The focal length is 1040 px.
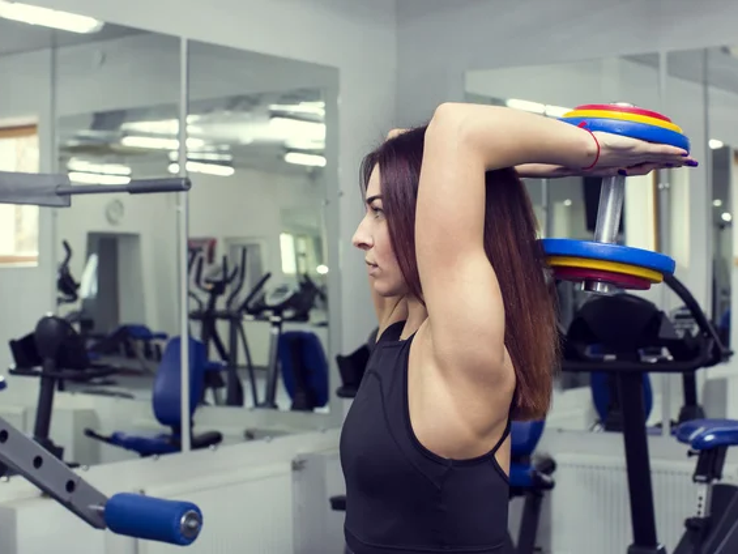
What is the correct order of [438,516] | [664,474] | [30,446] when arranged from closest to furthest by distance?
[438,516] → [30,446] → [664,474]

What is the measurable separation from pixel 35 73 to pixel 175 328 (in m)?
1.07

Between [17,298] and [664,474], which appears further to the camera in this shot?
[664,474]

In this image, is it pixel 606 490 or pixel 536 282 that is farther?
pixel 606 490

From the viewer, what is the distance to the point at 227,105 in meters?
4.05

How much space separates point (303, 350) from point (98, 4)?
1.65m

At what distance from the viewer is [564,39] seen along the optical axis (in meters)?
4.31

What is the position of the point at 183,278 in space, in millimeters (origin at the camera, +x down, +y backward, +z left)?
(7, -3878, 693)

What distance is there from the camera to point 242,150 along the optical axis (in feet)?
13.6

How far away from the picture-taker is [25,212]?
3.32 meters

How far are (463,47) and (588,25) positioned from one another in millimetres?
582

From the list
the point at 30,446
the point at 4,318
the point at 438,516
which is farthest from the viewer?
the point at 4,318

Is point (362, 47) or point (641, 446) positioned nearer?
point (641, 446)

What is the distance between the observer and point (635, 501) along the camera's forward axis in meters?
3.40

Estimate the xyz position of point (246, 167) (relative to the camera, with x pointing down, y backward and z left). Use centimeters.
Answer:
(-44, -417, 49)

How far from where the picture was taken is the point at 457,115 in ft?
4.04

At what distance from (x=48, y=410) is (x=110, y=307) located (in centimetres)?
60

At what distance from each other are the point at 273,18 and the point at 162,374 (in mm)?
1477

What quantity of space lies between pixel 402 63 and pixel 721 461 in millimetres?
2344

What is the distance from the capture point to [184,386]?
3864 mm

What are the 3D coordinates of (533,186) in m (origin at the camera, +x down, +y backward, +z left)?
(-0.38, -4.36, -0.69)

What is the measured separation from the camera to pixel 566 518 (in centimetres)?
427

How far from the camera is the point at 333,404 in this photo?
4.47 meters
